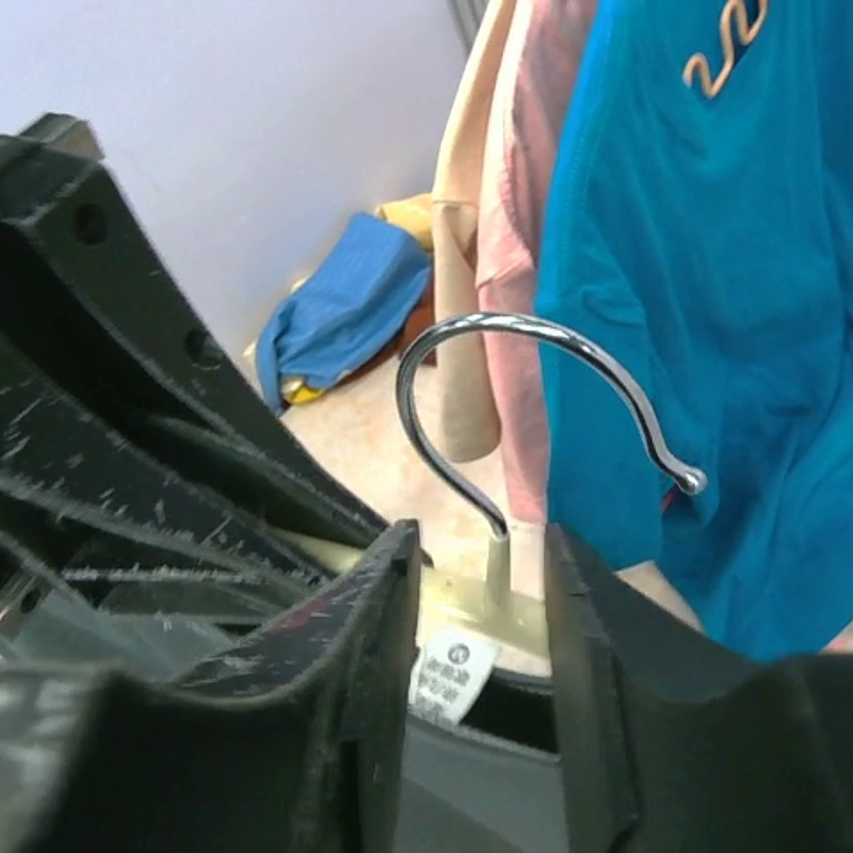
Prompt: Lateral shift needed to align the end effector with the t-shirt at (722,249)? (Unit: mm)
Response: 153 millimetres to the right

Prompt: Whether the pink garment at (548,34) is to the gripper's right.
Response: yes

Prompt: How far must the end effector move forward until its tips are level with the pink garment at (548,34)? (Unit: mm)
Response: 276 millimetres

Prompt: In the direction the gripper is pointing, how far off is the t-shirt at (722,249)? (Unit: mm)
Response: 315 millimetres

